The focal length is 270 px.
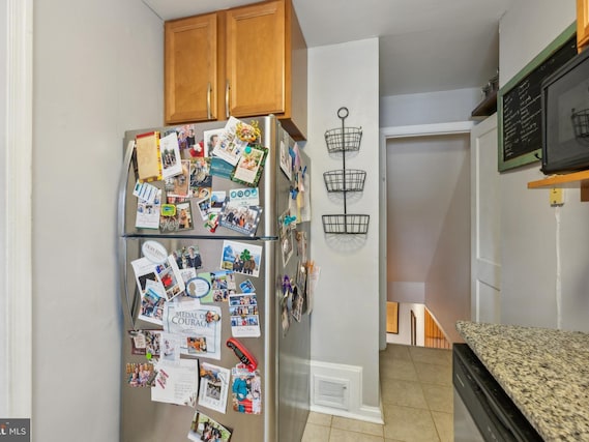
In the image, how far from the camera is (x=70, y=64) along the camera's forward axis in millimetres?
1078

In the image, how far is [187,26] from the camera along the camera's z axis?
5.05ft

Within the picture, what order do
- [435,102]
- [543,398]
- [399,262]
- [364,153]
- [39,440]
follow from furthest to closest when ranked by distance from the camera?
[399,262]
[435,102]
[364,153]
[39,440]
[543,398]

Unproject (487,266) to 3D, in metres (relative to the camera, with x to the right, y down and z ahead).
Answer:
(1.42, 0.34, 1.99)

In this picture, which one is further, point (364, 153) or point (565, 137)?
point (364, 153)

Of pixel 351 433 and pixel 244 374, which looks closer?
pixel 244 374

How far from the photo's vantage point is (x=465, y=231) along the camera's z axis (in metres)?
3.04

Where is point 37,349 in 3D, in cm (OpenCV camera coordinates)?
(-95, 47, 96)

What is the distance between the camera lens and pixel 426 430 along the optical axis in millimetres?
1631

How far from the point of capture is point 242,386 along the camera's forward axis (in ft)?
3.53

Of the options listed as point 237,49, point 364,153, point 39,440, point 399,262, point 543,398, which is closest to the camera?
point 543,398

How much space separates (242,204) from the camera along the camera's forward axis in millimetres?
1076

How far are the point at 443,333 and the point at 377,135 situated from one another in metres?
3.16

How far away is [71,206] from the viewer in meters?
1.08

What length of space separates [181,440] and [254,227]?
100 centimetres

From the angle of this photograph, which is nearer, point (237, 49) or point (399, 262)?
point (237, 49)

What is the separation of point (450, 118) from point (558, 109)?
1972 mm

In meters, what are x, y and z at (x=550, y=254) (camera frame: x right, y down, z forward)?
(1.16, 0.15, 1.23)

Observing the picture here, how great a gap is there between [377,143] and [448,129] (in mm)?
1058

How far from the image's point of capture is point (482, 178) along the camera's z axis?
2085mm

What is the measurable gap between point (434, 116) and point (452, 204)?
1232 millimetres

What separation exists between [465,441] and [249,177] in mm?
1160

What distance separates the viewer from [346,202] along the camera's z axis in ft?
5.94
